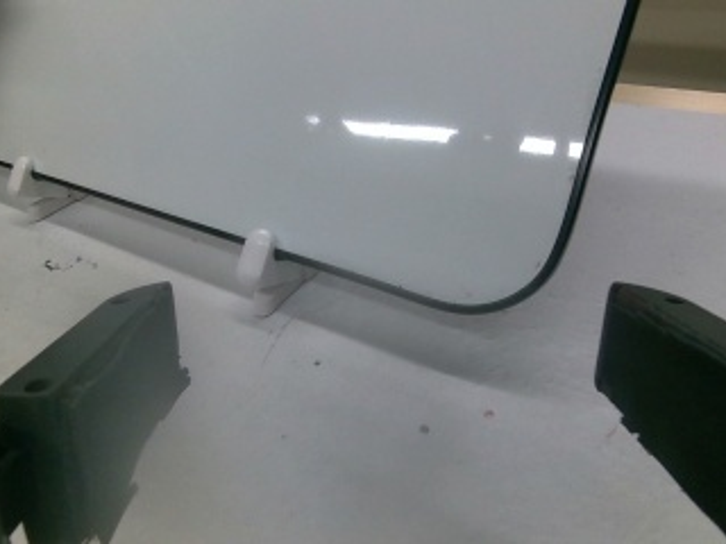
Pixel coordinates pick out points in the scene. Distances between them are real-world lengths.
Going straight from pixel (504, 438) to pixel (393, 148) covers 10.2 centimetres.
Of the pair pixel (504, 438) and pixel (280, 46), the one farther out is pixel (280, 46).
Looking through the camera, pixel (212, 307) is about 20.8 centimetres away.
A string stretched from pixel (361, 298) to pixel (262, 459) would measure 7.9 centimetres.
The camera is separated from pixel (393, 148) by 17.3 centimetres.
